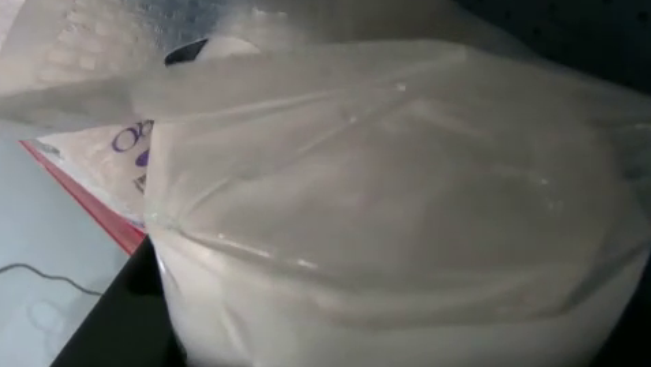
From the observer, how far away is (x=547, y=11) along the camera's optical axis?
0.990 feet

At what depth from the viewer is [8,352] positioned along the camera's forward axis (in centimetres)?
118.9

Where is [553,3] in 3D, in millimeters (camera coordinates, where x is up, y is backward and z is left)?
(120, -295, -151)

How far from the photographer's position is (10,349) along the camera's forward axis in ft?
3.911

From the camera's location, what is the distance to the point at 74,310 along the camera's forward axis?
1258 mm

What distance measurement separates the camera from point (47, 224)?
1.310 m

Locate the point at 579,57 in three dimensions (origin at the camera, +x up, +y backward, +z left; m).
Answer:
(0.087, -0.308, -0.176)

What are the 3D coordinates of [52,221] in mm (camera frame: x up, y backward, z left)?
(-114, -1314, 813)

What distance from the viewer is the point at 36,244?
4.224 ft

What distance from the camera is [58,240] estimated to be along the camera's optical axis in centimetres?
130.8

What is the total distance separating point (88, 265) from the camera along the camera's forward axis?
51.49 inches

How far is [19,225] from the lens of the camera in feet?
4.230
